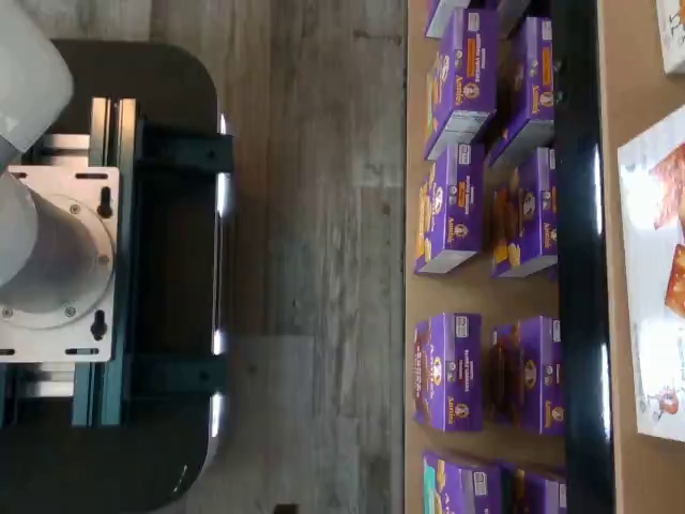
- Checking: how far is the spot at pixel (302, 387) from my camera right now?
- 39.7 in
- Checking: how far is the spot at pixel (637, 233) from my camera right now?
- 12.2 in
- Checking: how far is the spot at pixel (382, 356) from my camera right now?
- 40.4 in
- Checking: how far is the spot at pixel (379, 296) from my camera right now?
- 41.0 in
